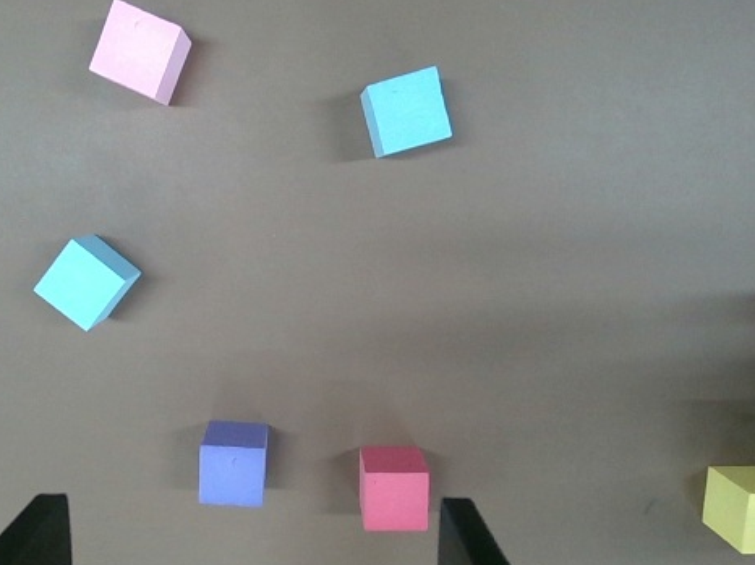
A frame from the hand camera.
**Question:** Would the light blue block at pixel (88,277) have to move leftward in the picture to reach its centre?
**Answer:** no

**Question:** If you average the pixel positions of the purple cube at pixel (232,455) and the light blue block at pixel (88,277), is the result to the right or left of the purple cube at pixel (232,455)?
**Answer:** left

